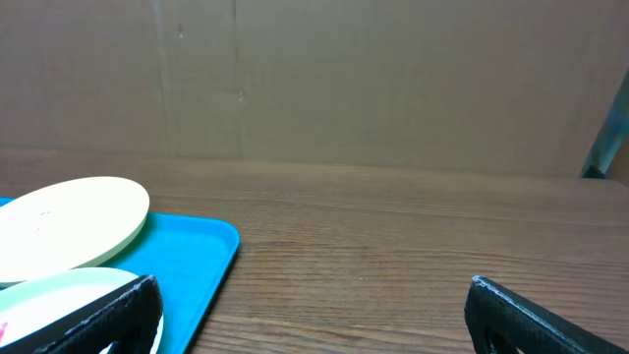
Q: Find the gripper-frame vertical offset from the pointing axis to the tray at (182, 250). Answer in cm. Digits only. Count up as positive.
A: -16.5
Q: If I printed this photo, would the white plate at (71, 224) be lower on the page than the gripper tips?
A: no
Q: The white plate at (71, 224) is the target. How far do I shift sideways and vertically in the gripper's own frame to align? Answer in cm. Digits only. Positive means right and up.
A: -30.8, -15.2
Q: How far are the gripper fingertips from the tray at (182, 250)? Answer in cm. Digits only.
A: 32.5
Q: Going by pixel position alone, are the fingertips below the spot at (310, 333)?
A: no
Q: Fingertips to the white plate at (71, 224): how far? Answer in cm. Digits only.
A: 43.4
